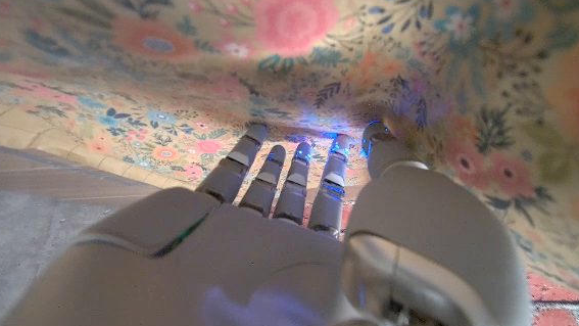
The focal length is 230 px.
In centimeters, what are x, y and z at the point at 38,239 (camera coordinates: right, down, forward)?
(-46.1, 13.1, 45.9)

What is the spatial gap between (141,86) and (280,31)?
0.265 feet

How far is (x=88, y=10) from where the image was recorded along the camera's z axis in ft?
0.302

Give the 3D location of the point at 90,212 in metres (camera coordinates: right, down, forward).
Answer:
(-0.447, 0.103, 0.551)

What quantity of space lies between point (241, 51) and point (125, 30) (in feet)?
0.149

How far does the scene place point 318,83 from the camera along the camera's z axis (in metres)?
0.111

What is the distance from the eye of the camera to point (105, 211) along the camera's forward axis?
585mm

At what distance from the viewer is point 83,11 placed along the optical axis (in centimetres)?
9.3

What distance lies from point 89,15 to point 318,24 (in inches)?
3.44

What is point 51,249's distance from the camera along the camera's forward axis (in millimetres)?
478

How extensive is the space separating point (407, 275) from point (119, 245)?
66mm

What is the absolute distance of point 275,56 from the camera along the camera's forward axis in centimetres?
10.2

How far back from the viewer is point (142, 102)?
0.445 feet

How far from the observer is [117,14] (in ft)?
0.302

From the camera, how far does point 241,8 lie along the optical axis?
8.6 centimetres

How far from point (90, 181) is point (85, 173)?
4.8cm

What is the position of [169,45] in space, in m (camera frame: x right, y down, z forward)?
(-0.051, -0.046, 0.102)
